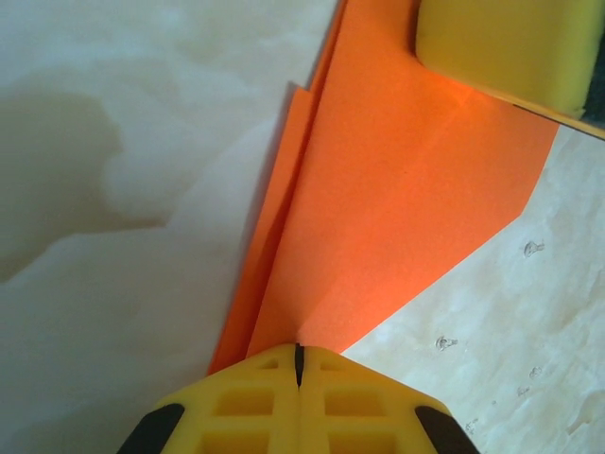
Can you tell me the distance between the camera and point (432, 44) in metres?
0.08

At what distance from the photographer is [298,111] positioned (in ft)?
0.26

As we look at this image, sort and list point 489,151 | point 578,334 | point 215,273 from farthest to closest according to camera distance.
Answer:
point 578,334
point 489,151
point 215,273

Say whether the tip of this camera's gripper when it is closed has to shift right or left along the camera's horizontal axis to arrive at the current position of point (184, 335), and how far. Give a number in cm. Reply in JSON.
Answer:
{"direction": "left", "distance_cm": 2.4}

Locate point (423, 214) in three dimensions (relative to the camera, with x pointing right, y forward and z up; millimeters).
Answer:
(36, 105, 5)

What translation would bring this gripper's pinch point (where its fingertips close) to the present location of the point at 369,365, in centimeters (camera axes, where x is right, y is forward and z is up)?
(2.1, 1.8, -0.7)

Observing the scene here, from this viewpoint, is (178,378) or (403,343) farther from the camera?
(403,343)

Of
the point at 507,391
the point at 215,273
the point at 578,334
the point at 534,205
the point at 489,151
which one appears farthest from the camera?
the point at 578,334

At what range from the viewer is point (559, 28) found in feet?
0.20

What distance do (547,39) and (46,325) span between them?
0.10 metres

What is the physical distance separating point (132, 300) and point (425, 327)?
0.299 ft

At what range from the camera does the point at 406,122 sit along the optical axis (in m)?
0.09

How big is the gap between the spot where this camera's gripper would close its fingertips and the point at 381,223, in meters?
0.04

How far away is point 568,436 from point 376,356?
0.653ft

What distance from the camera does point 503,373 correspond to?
158 millimetres

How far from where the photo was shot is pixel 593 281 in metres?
0.18

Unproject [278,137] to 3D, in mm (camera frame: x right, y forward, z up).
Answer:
(-4, 78, 19)

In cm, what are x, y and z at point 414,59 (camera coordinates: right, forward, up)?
(2.8, 8.9, 4.1)

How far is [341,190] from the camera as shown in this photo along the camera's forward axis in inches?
3.46

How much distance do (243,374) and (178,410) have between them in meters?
0.02

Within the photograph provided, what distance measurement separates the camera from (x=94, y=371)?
0.07 meters

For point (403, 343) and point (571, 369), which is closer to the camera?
point (403, 343)

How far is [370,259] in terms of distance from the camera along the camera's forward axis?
99mm

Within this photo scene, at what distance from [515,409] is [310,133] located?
174 mm

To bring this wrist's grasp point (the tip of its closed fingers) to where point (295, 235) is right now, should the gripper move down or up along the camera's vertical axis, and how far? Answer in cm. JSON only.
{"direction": "up", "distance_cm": 3.3}

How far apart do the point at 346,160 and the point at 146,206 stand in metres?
0.04

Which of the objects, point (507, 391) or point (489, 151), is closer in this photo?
point (489, 151)
